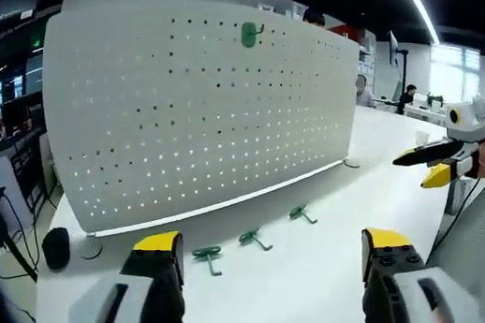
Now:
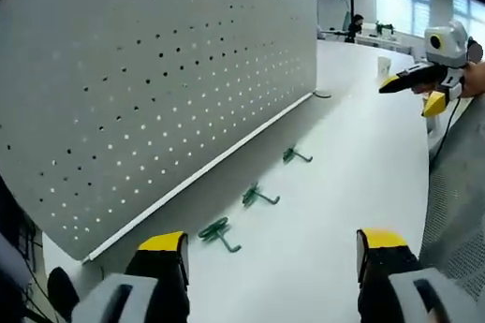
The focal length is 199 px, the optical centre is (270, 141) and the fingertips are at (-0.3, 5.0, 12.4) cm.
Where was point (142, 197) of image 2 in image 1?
[159, 208]
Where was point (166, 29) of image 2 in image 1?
[210, 82]
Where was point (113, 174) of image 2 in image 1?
[141, 181]
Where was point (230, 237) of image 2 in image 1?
[217, 263]
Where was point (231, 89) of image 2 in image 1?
[259, 144]
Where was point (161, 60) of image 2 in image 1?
[202, 107]
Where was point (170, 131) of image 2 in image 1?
[198, 165]
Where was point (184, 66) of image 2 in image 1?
[222, 115]
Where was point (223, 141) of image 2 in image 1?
[242, 187]
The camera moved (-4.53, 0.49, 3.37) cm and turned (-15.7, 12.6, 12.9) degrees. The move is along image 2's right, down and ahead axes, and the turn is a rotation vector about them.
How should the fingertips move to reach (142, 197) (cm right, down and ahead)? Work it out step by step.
Same point in image 1: (159, 208)
Lens distortion: too large to triangulate
Estimated depth ≈ 23.7 cm
Right of the camera ≈ -18.6 cm
Down from the camera ≈ 8.1 cm
Offset = (right, down, depth) - fingertips = (-18.6, 8.1, 23.7) - (-0.3, 5.0, 12.4) = (-18.3, 3.1, 11.3) cm
Between the fingers? no
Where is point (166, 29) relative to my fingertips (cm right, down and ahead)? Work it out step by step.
Same point in image 1: (210, 82)
Lens distortion: too large to triangulate
Estimated depth ≈ 19.3 cm
Right of the camera ≈ -13.0 cm
Down from the camera ≈ -13.9 cm
Offset = (right, down, depth) - fingertips = (-13.0, -13.9, 19.3) - (-0.3, 5.0, 12.4) = (-12.7, -18.9, 6.9) cm
Between the fingers? no
